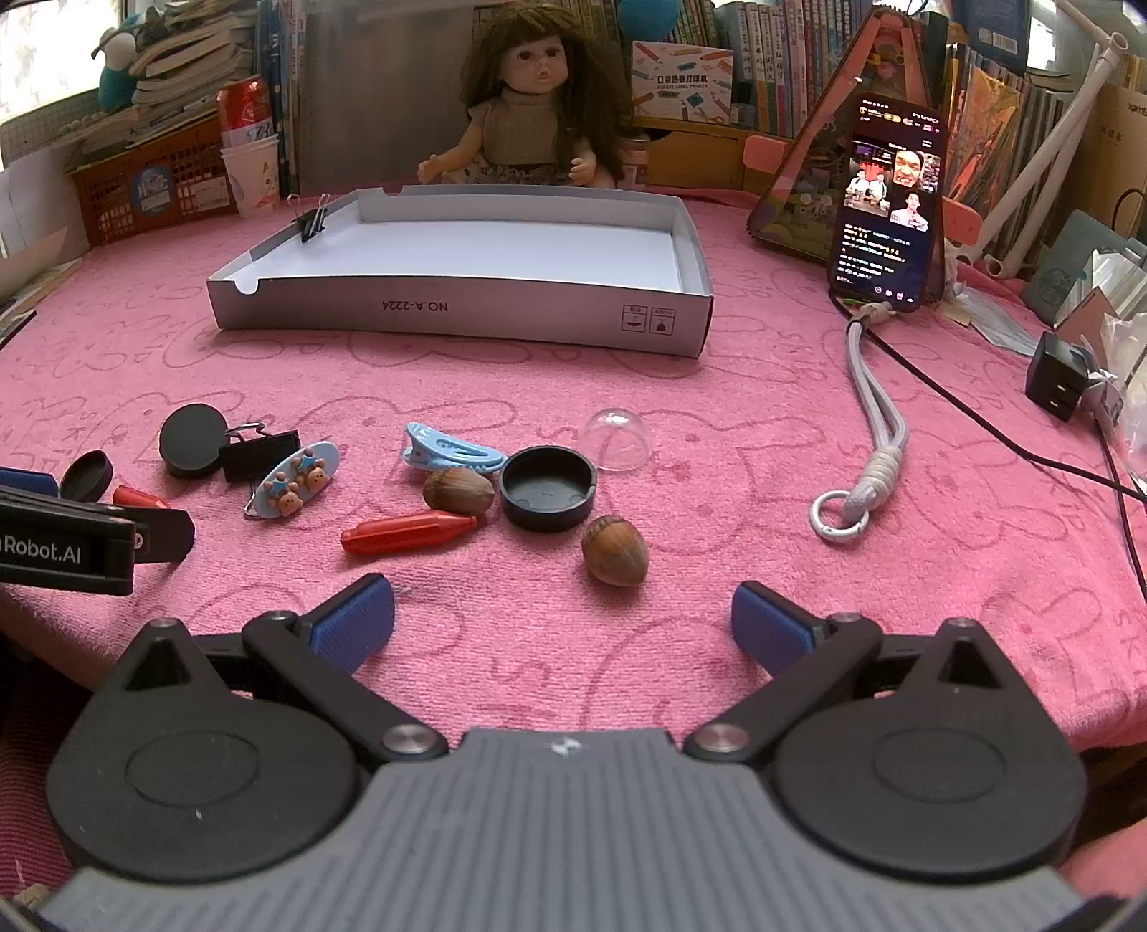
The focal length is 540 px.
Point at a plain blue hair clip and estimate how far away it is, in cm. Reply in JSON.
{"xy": [452, 450], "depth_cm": 19.5}
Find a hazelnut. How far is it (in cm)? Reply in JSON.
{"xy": [614, 550], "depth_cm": 15.8}
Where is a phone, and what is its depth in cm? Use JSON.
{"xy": [889, 207], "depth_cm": 31.7}
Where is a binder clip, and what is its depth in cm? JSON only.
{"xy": [309, 222], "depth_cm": 36.7}
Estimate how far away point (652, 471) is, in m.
0.206
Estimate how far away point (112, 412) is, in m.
0.224
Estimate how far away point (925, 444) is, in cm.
22.5
